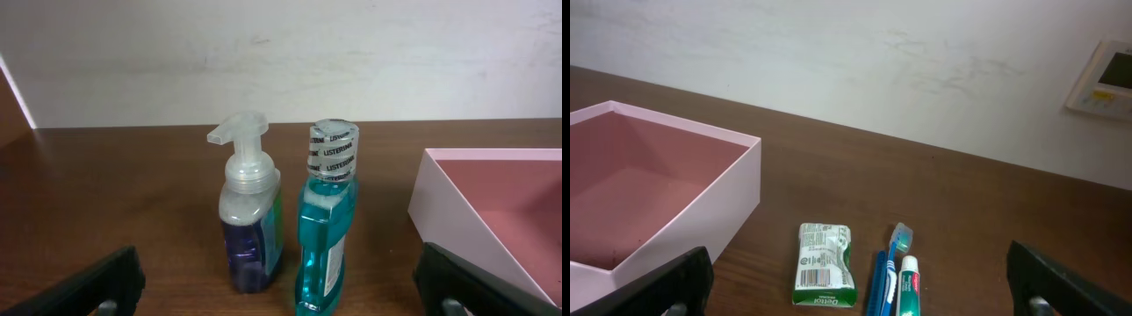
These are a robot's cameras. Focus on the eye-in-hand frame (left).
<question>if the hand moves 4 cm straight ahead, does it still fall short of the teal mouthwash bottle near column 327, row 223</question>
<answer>yes</answer>
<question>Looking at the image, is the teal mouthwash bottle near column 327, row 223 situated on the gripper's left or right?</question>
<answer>right</answer>
